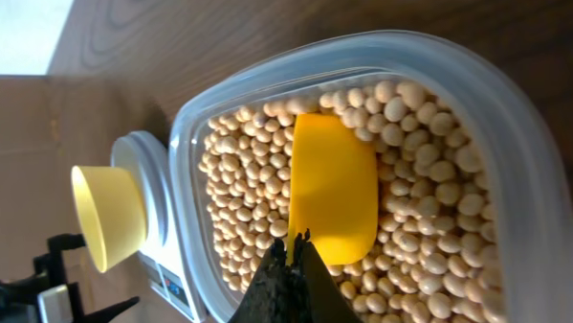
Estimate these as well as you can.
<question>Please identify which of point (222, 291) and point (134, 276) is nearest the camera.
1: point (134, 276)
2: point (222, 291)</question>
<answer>2: point (222, 291)</answer>
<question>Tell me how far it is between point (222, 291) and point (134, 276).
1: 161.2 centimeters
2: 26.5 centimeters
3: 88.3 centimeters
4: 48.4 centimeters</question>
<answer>4: 48.4 centimeters</answer>
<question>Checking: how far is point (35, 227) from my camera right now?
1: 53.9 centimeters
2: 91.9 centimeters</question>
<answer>2: 91.9 centimeters</answer>
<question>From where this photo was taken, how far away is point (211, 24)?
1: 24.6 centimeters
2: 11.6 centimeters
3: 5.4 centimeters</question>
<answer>1: 24.6 centimeters</answer>
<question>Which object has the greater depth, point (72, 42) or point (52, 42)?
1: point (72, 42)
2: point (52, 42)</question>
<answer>2: point (52, 42)</answer>
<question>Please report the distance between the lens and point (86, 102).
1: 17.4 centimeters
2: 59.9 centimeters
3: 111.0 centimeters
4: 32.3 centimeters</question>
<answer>2: 59.9 centimeters</answer>
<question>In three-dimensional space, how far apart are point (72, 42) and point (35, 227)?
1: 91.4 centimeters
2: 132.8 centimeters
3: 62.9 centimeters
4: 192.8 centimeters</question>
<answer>3: 62.9 centimeters</answer>
